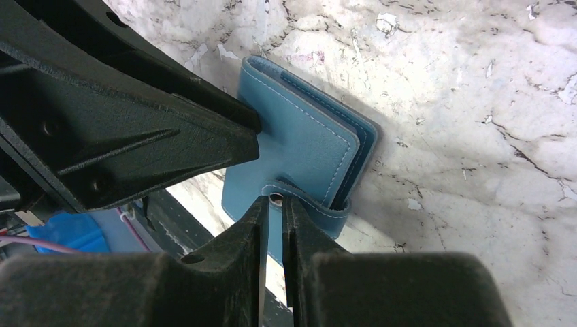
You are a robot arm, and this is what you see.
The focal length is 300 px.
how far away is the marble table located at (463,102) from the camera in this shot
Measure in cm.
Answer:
10.0 centimeters
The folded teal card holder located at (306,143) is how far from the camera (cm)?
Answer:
13.3 centimeters
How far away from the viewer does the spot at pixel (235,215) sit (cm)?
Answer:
19.5 centimeters
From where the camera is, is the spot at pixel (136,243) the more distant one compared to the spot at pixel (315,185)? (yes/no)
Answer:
Yes
